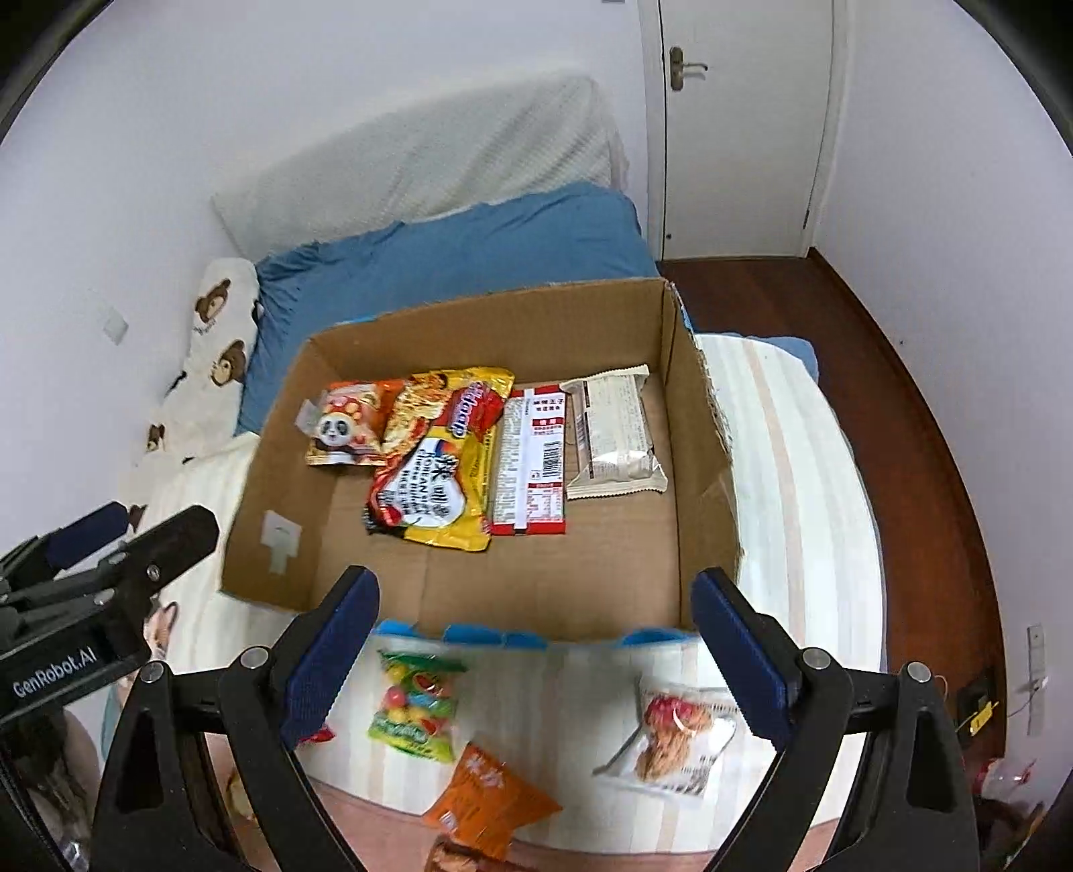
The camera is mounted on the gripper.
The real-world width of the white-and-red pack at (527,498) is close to 54 mm.
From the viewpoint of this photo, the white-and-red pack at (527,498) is 320 mm away.
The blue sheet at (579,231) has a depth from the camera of 1051 mm.
